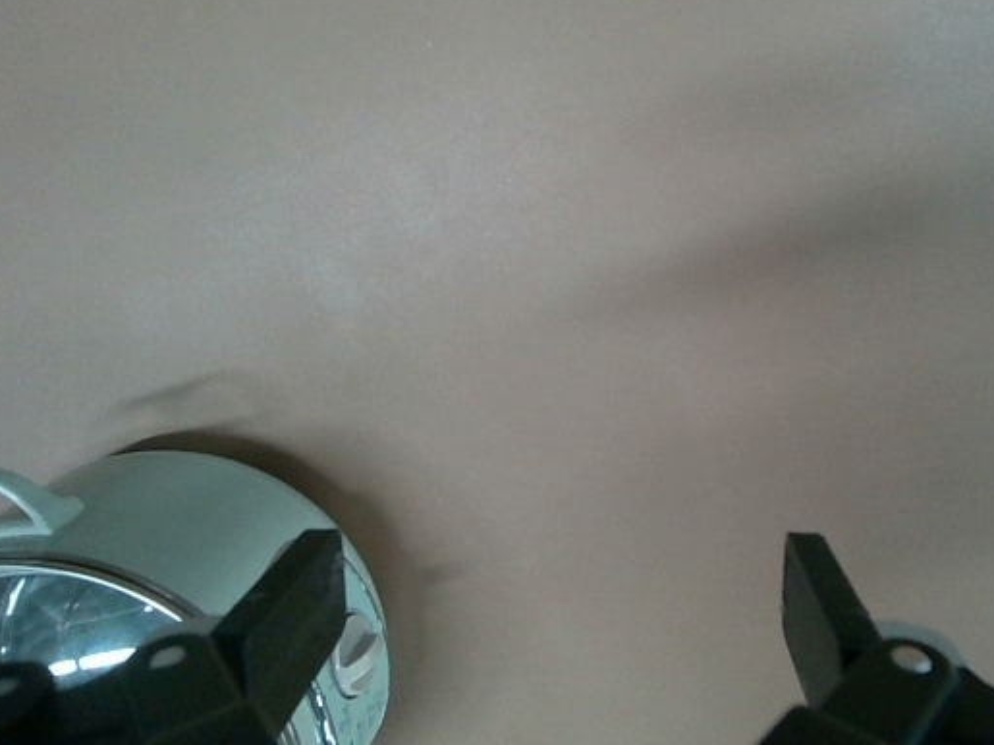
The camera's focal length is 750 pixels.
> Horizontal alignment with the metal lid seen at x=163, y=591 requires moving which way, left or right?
Left.
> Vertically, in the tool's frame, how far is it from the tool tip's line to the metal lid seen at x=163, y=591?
Down: 8.7 centimeters.
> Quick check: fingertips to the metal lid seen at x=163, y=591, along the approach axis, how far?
Approx. 16.1 centimeters.
